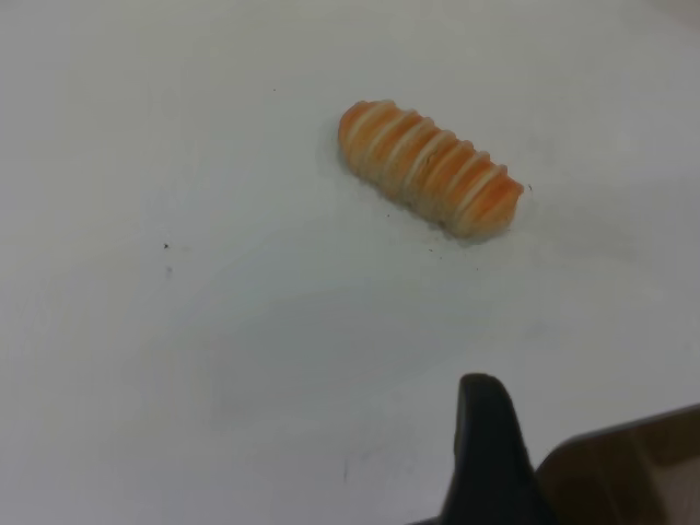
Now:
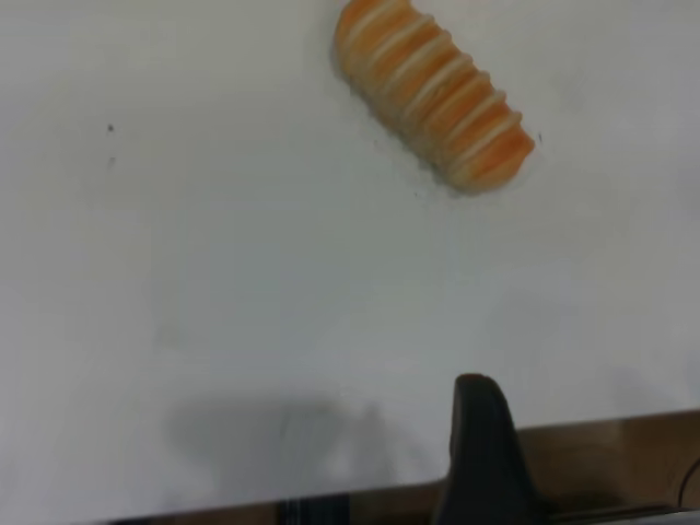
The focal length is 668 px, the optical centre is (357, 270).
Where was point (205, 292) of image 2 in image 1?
[260, 362]
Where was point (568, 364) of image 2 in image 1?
[604, 373]
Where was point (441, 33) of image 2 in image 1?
[423, 119]
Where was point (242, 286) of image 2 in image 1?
[291, 351]
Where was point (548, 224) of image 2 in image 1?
[554, 255]
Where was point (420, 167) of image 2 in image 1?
[430, 229]
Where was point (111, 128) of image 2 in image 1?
[167, 246]
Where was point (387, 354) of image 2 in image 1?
[432, 390]
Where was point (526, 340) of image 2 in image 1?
[559, 357]
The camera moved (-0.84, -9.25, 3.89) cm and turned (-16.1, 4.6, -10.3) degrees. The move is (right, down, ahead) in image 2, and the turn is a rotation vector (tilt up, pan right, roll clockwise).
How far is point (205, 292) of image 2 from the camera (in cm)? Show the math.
In image 1: (260, 362)
Lens distortion: small
With the camera's turn undone = (260, 362) rotated by (16.1, -4.6, 10.3) degrees = (206, 150)
Parallax in y = 150 - 292 = -142 px
Pixels from centre = 150 - 270 = -120 px
Depth = (focal length × move down - pixels from centre × move ahead) / parallax = (668 × (-9.25) - (-120) × 3.89) / (-142) = (-6179 - (-466.8)) / (-142) = -5712.2 / (-142) = 40.2 cm
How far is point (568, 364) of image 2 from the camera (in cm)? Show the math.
In image 1: (604, 373)
Lens distortion: small
With the camera's turn undone = (604, 373) rotated by (16.1, -4.6, 10.3) degrees = (537, 221)
Parallax in y = 221 - 364 = -143 px
Pixels from centre = 221 - 270 = -49 px
Depth = (focal length × move down - pixels from centre × move ahead) / parallax = (668 × (-9.25) - (-49) × 3.89) / (-143) = (-6179 - (-190.61)) / (-143) = -5988.39 / (-143) = 41.9 cm
